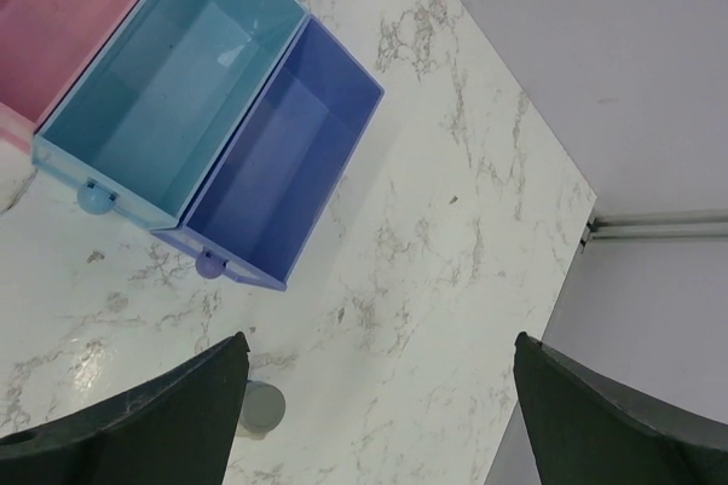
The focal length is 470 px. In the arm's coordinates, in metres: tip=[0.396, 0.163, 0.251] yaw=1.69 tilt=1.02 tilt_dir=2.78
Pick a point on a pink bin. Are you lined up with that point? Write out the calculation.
Pink bin: at (55, 32)
Going straight down, the gripper lands at: (183, 308)
Gap right in the image ~ -0.074 m
Gap up in the image ~ 0.170 m
Image right, in the arm's axes = (cos(yaw), sin(yaw)) = (cos(1.69), sin(1.69)) = (-0.119, 0.993)
Image up, in the arm's axes = (-sin(yaw), cos(yaw)) = (-0.993, -0.119)
Move = gap right * image right + gap up * image up = -0.074 * (-0.119, 0.993) + 0.170 * (-0.993, -0.119) = (-0.160, -0.094) m
New position = tip + move = (0.396, 0.163) + (-0.160, -0.094) = (0.236, 0.069) m
Length of the move = sqrt((-0.160)**2 + (-0.094)**2) = 0.186 m
Lined up (within 0.02 m)? 0.186 >= 0.02, so no
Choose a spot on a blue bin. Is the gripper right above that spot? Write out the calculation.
Blue bin: at (140, 128)
Going straight down, the gripper lands at: (183, 308)
Gap right in the image ~ -0.028 m
Gap up in the image ~ 0.121 m
Image right, in the arm's axes = (cos(yaw), sin(yaw)) = (cos(1.69), sin(1.69)) = (-0.119, 0.993)
Image up, in the arm's axes = (-sin(yaw), cos(yaw)) = (-0.993, -0.119)
Move = gap right * image right + gap up * image up = -0.028 * (-0.119, 0.993) + 0.121 * (-0.993, -0.119) = (-0.117, -0.042) m
New position = tip + move = (0.396, 0.163) + (-0.117, -0.042) = (0.279, 0.121) m
Length of the move = sqrt((-0.117)**2 + (-0.042)**2) = 0.124 m
Lined up (within 0.02 m)? 0.124 >= 0.02, so no
